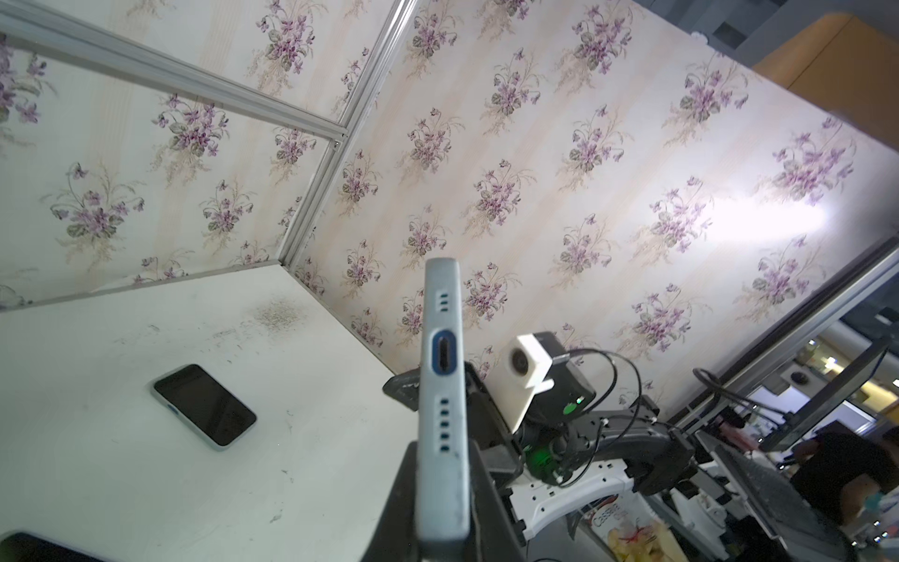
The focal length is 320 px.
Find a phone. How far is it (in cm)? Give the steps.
Location: (220, 418)
Opposite edges: (168, 373), (240, 435)
Size in pixels = √((240 - 168)² + (435 - 373)²) = 95 px
Physical size ≈ 14.8 cm
Distance = focal length × physical size / size in pixels = 320 × 14.8 / 95 = 49.9 cm
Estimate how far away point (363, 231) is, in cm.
89.4
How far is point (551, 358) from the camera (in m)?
0.256
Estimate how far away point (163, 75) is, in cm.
43.2
